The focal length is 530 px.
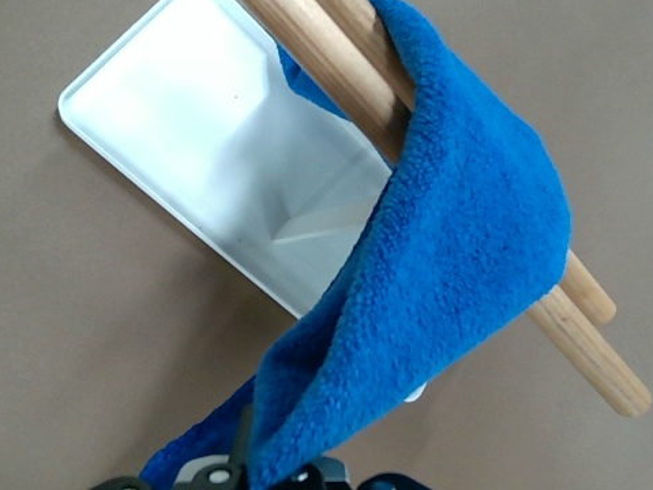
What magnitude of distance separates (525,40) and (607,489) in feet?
1.062

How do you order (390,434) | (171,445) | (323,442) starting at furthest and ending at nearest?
(390,434) > (171,445) > (323,442)

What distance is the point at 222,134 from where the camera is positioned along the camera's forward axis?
0.868ft

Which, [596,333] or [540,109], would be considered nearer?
[596,333]

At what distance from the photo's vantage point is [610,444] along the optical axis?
0.386 meters

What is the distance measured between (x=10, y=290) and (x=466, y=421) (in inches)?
10.25

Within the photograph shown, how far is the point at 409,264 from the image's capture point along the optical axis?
0.130 meters

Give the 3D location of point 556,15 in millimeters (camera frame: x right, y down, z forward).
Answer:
(174, -173, 400)

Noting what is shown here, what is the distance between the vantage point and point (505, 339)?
348 mm

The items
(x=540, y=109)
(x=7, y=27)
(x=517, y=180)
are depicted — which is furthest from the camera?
(x=540, y=109)

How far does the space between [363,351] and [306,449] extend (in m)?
0.025

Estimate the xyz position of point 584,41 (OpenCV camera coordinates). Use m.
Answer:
(0.200, -0.158, 0.413)

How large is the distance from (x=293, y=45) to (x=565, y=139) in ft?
1.013

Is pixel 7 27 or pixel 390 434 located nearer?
pixel 7 27

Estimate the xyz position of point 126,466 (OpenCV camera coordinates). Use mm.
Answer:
(-90, 99, 234)

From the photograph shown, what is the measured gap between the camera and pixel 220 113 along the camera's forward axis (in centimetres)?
26.5

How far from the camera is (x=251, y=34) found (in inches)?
10.83

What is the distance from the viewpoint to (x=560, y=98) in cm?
39.4

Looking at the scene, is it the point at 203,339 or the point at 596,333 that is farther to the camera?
the point at 203,339

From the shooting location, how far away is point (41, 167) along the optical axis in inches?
8.93

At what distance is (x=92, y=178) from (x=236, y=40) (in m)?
0.103

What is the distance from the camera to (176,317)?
0.818 feet

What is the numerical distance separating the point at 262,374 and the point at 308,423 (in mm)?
31
